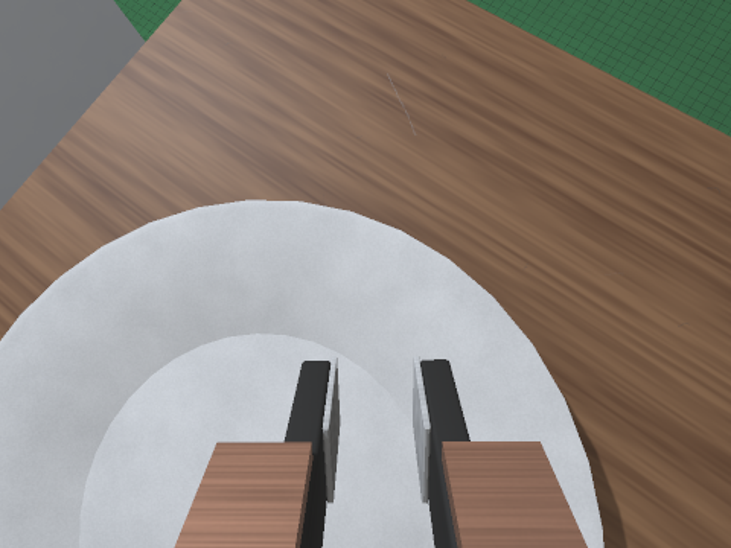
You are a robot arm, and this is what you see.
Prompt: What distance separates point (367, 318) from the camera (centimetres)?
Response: 17.9 centimetres

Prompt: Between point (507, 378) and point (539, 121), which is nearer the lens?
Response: Point (507, 378)

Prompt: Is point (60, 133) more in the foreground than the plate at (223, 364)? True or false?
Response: False

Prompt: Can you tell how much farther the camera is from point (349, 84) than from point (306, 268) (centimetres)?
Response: 3.0 centimetres

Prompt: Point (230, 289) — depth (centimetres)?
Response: 18.5 centimetres

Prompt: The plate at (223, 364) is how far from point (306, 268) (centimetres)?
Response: 4.7 centimetres

